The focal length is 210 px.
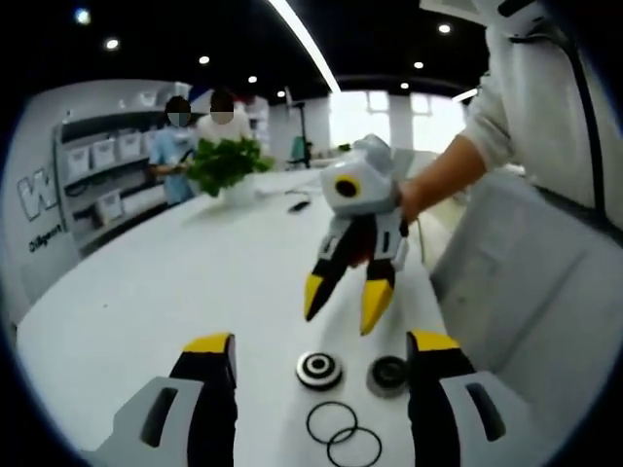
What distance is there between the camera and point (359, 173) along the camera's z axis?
19.3 cm

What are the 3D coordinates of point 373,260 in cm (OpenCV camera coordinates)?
(5.3, 2.1, 19.2)

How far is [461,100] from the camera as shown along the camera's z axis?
3.508 m

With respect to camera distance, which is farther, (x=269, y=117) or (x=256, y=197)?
(x=269, y=117)

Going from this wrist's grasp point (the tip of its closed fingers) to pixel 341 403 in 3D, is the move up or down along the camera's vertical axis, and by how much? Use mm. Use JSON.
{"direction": "down", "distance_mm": 89}

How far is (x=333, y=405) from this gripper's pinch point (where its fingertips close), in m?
0.094

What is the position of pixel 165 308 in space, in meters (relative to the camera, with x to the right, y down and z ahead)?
(-0.246, 0.115, 0.256)

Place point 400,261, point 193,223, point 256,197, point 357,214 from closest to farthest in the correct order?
point 400,261
point 357,214
point 193,223
point 256,197

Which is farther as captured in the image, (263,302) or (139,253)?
(139,253)

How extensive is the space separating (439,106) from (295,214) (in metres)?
5.472

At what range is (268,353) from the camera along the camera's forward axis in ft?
0.650

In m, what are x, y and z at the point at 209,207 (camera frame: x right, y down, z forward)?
(-0.494, -0.139, 0.853)

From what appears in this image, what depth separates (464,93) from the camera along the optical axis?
3166 millimetres

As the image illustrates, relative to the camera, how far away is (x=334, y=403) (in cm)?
14.2

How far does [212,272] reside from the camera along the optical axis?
35.6 cm

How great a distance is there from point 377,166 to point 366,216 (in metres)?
0.060

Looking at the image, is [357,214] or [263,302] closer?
[357,214]

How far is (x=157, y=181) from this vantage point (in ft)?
6.994

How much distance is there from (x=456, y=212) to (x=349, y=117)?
11.218 ft

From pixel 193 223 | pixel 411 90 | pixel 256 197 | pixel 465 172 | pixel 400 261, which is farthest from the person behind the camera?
pixel 411 90

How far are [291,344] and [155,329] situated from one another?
211mm

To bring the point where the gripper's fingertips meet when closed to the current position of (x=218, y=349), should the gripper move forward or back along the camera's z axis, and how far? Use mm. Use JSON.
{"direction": "back", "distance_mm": 32}

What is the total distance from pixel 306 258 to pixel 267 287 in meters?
0.103

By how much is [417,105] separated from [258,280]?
18.161ft

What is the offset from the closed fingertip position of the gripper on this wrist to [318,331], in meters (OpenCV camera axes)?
(-0.002, 0.051, 0.111)

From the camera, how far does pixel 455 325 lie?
215 mm

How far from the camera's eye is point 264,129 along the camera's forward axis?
4127 mm
